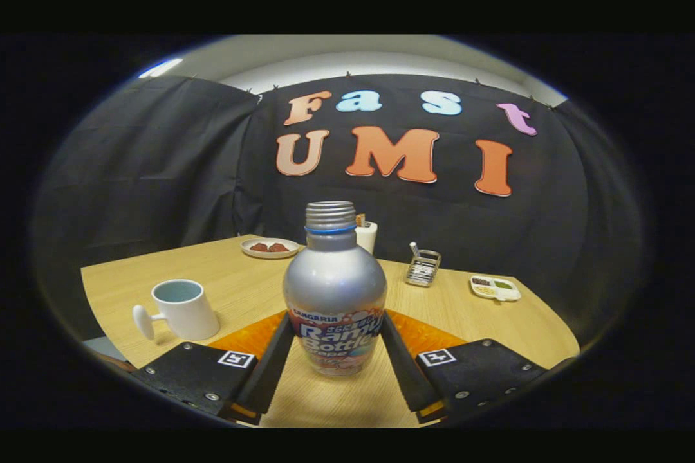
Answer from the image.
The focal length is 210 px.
**Is the bottle more than 44 millimeters in width?**
yep

